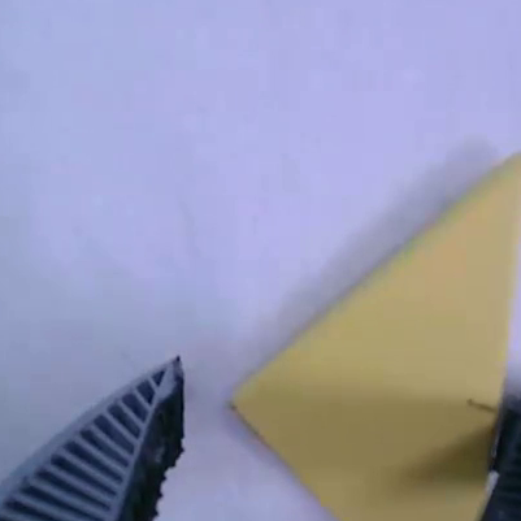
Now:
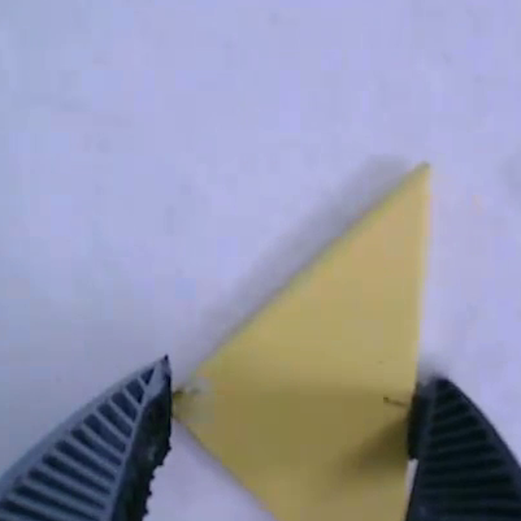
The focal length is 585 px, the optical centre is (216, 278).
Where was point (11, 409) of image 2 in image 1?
[82, 360]
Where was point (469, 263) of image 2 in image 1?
out of view
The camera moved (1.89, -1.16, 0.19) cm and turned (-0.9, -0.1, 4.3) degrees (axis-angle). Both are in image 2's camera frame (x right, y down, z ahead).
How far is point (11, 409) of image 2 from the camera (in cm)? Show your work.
Match in image 1: (82, 360)
Lens distortion: small
With the camera's turn undone = (82, 360) rotated by (0.9, 0.1, -4.3) degrees = (90, 360)
Disparity in x = 90 − 11 = 79 px
Pixels from centre = 90 − 216 = -126 px
Depth = (focal length × move right − pixels from centre × move ahead) ÷ disparity = (585 × 1.89 − (-126) × 0.19) ÷ 79 = (1105.65 − (-23.94)) ÷ 79 = 1129.59 ÷ 79 = 14.3 cm
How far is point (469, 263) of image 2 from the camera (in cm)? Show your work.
Match in image 1: out of view, so can't triangulate
Estimated depth ≈ 11.6 cm
